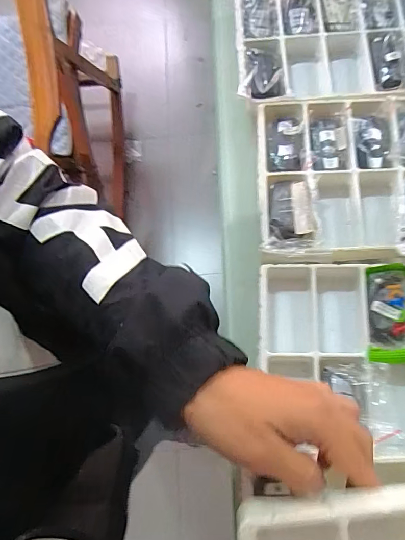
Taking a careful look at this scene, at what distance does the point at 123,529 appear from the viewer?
292 mm

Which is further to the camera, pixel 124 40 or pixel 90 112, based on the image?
pixel 124 40

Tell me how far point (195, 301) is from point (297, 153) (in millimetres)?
249

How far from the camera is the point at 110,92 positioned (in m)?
1.568

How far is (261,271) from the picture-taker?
1.127ft

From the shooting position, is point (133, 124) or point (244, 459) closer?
point (244, 459)

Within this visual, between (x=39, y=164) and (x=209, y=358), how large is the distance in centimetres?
16.9

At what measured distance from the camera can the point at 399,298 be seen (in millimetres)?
311

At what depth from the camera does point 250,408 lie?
0.580 ft

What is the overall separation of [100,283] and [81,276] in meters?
0.012

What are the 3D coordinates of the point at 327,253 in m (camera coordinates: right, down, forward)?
(0.120, -0.013, 0.333)

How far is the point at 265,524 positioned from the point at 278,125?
38.3 cm

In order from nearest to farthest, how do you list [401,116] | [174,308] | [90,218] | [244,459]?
[244,459]
[174,308]
[90,218]
[401,116]

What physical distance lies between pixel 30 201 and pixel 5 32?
1.294 m

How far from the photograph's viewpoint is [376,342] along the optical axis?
30.2cm

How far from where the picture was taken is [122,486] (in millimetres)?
329

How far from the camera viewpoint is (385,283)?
0.320m

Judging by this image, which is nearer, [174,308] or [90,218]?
[174,308]

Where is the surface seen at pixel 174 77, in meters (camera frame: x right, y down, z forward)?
(-0.096, -0.811, 1.770)

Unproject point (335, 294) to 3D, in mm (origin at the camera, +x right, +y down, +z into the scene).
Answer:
(132, 25, 340)

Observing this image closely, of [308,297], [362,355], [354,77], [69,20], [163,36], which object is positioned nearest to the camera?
[362,355]

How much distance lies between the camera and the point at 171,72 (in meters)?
1.777

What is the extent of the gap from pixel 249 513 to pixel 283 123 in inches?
14.90
